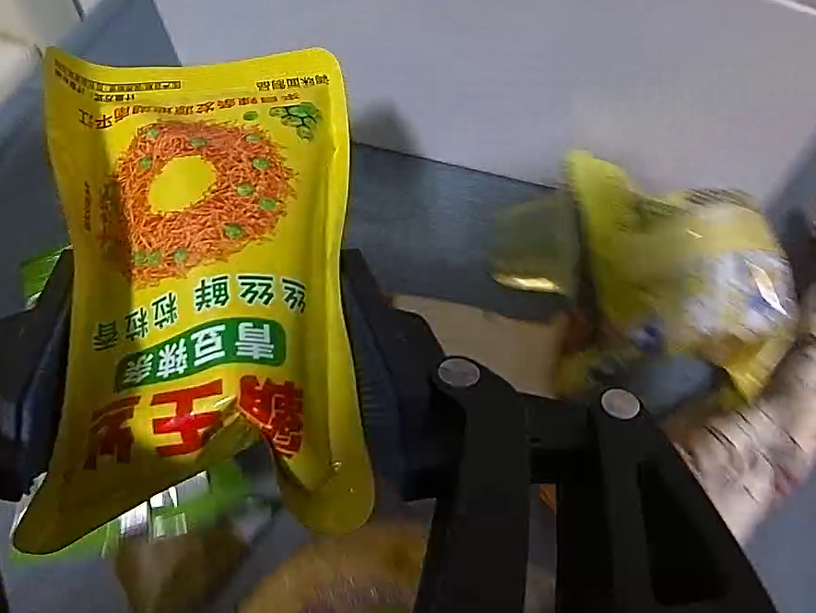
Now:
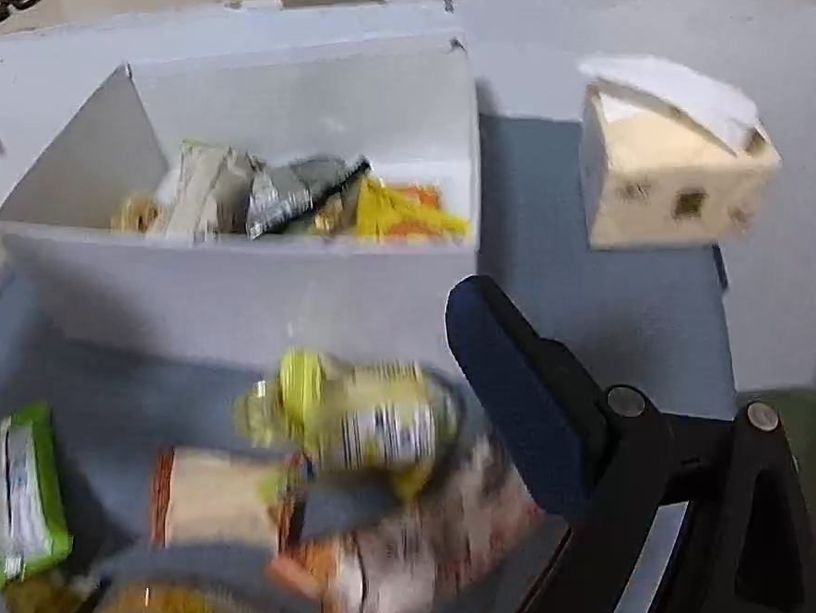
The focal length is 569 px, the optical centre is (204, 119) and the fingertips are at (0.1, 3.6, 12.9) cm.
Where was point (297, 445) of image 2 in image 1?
[583, 299]
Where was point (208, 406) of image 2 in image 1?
[430, 225]
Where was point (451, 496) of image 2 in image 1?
[794, 388]
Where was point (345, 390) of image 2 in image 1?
[680, 222]
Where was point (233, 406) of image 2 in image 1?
[474, 233]
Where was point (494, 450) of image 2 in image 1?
out of view
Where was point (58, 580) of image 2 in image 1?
[210, 524]
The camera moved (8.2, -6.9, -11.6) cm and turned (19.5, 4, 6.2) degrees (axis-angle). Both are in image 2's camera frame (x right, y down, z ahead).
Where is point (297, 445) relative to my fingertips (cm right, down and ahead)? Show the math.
Match in image 1: (583, 299)
Lens distortion: too large to triangulate
Depth by eye: about 26.2 cm
Right of the camera: about 4.9 cm
Down from the camera: about 17.2 cm
Offset = (right, down, depth) - fingertips = (4.9, 17.2, 26.2) - (0.1, 3.6, 12.9) = (4.8, 13.6, 13.3) cm
If I closed now, would that point be between the fingertips? no
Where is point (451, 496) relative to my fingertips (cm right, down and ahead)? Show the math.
Match in image 1: (794, 388)
Lens distortion: too large to triangulate
Depth by eye: about 18.0 cm
Right of the camera: about 10.2 cm
Down from the camera: about 15.5 cm
Offset = (right, down, depth) - fingertips = (10.2, 15.5, 18.0) - (0.1, 3.6, 12.9) = (10.1, 11.9, 5.1) cm
If I closed now, would that point be between the fingertips? no
